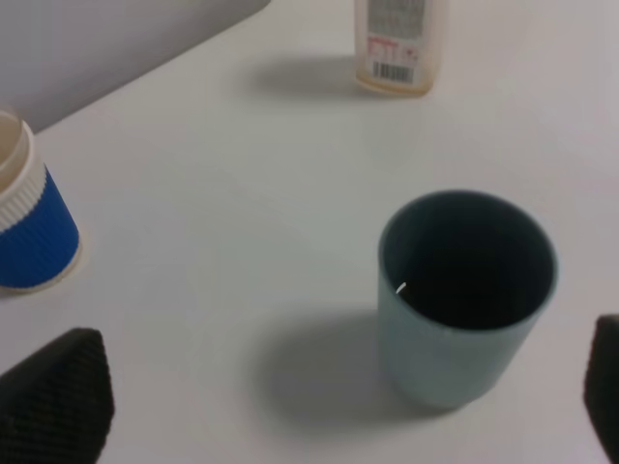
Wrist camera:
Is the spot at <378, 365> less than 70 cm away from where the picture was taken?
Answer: yes
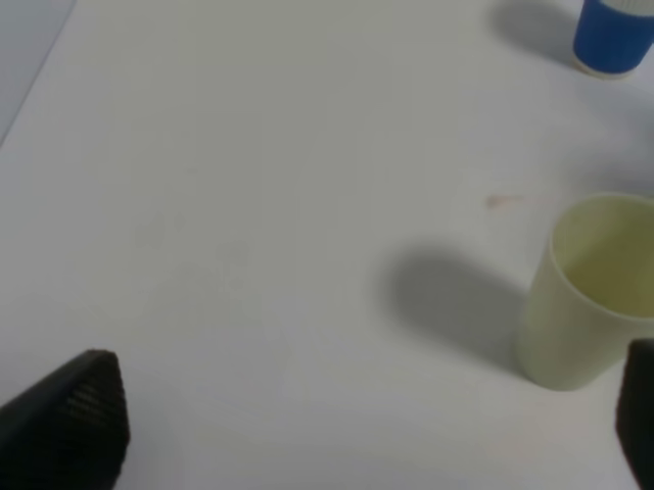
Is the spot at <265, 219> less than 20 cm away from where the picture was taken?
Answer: no
